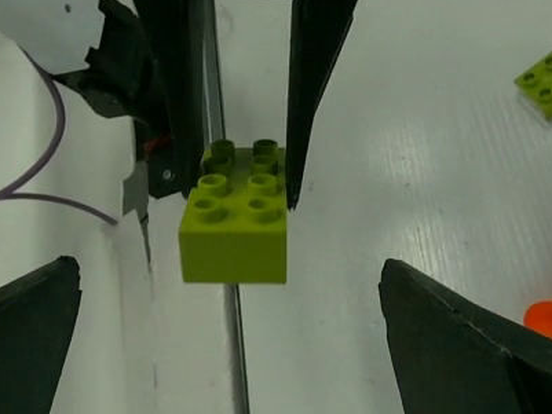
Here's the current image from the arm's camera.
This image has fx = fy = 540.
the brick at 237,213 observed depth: 16.3 cm
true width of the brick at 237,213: 3.1 cm
